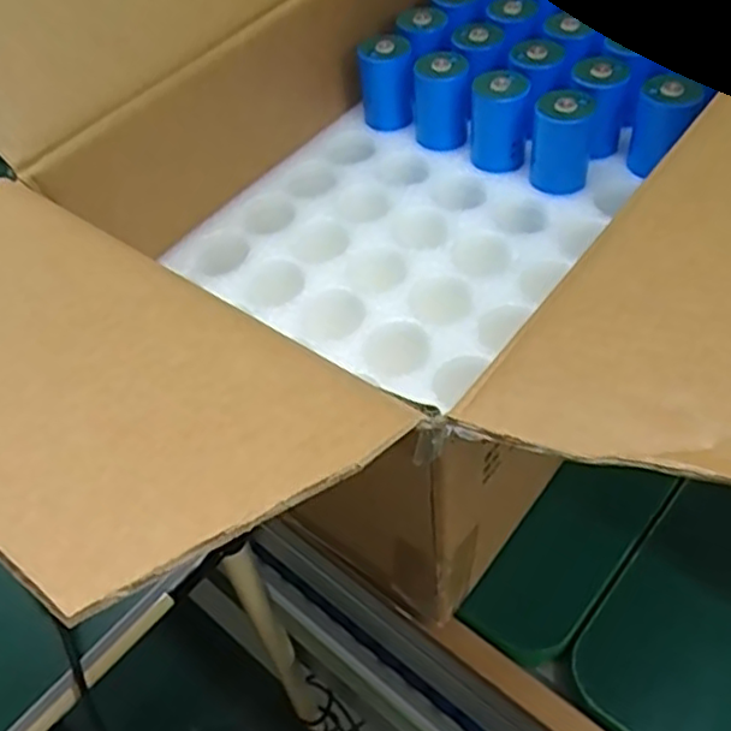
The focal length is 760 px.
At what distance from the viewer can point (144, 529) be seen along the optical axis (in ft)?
0.74

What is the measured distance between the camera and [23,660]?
0.52m

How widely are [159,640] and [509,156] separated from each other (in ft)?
2.76

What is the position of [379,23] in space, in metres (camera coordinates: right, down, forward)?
(0.011, -0.282, 0.628)

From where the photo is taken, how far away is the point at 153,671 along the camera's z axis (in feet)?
3.52

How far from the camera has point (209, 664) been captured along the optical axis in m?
1.12

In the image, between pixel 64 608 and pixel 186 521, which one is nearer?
pixel 64 608

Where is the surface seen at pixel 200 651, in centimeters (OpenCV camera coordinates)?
(-24.1, 41.7, 111.1)

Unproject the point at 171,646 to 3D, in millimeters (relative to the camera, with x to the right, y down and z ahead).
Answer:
(-277, 400, 1085)

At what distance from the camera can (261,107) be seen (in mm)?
561

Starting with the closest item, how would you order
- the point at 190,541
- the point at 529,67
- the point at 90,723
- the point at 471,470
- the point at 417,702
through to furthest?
the point at 190,541 < the point at 471,470 < the point at 529,67 < the point at 417,702 < the point at 90,723

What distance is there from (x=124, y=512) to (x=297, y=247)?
32.7cm

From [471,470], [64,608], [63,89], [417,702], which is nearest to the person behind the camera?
[64,608]

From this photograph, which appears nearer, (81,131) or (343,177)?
(81,131)

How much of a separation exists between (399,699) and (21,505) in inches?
26.27

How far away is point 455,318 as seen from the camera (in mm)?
479

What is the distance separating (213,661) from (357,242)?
822mm

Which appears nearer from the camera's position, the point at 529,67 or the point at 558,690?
the point at 558,690

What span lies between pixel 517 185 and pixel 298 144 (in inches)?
7.02

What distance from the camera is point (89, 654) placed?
0.54 meters

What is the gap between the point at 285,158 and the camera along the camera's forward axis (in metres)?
0.60

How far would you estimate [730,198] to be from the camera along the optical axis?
0.33 m

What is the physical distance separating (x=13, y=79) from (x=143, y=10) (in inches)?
3.80
